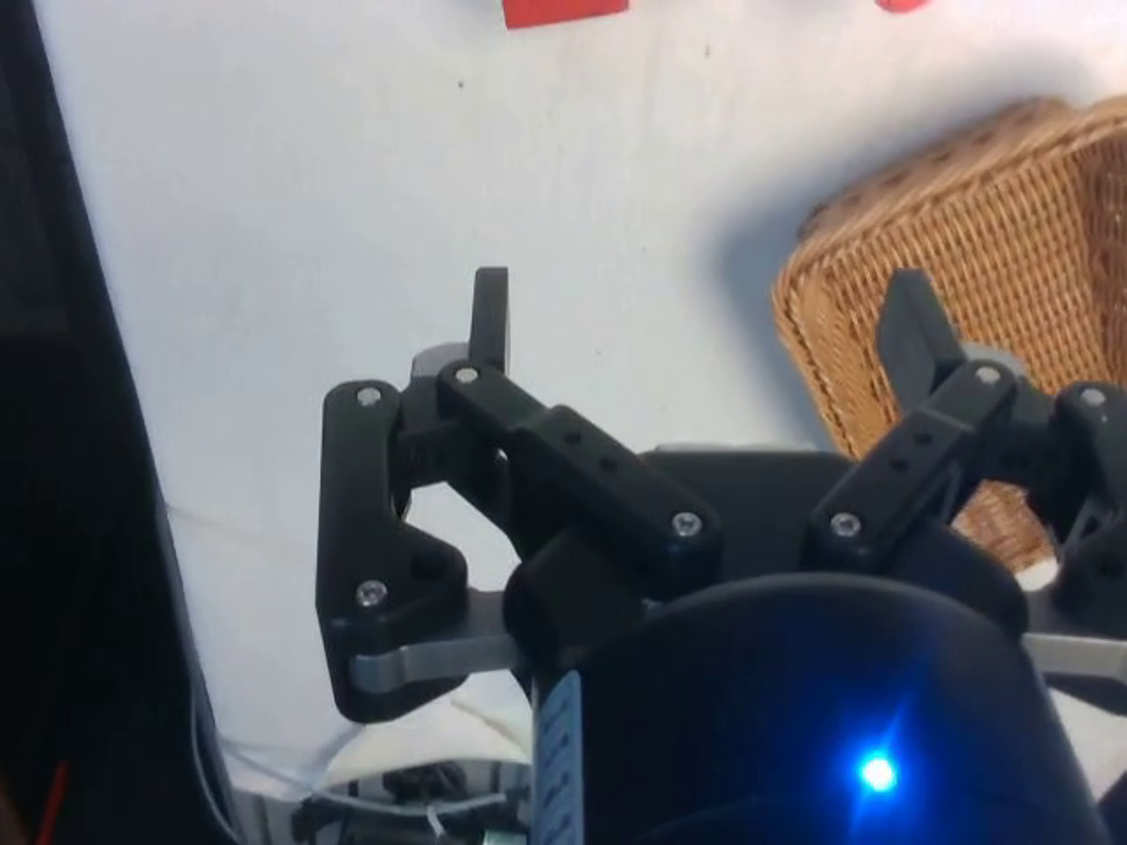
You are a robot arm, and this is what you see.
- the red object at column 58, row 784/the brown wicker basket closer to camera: brown wicker basket
